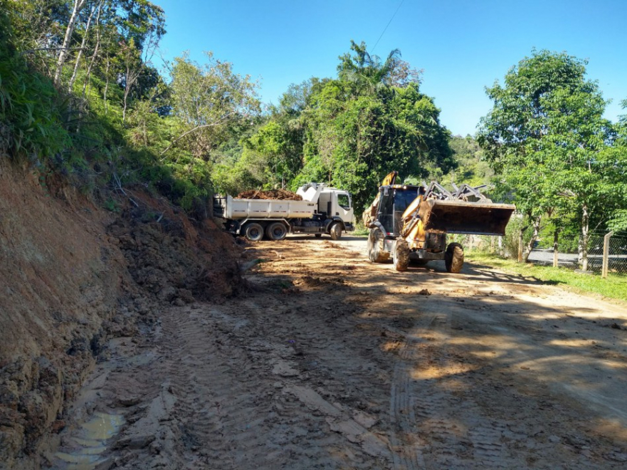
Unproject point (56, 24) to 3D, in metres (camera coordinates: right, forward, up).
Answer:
(-6.53, 10.73, 5.35)

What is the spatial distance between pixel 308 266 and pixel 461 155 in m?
56.7

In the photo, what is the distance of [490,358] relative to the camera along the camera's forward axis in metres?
5.07

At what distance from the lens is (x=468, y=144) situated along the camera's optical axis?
67.4 m

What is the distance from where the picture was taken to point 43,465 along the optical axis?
274 centimetres

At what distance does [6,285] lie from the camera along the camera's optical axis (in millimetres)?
3607

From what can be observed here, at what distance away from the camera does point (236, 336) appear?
5.50m

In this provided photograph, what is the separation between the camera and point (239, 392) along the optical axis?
3.97m

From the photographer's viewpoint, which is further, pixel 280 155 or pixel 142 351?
pixel 280 155

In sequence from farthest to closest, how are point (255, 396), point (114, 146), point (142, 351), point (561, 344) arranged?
point (114, 146) > point (561, 344) > point (142, 351) > point (255, 396)

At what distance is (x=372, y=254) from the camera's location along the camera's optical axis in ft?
44.7

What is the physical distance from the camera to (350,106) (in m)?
28.5

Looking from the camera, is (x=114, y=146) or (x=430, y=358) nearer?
(x=430, y=358)

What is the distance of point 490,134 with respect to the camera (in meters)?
17.2

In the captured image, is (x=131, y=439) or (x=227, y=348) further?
(x=227, y=348)

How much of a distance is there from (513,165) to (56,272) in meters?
15.5

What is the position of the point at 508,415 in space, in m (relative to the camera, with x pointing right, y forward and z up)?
(1.68, 3.64, -1.55)

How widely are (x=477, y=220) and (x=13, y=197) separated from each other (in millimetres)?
9275

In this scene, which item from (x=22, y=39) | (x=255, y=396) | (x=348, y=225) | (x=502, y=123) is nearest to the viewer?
(x=255, y=396)

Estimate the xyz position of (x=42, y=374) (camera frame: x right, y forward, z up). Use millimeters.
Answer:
(-2112, 3301, -1089)

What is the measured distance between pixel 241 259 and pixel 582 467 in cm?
1032

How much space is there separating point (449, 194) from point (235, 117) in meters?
10.1

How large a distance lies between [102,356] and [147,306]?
1.69 metres
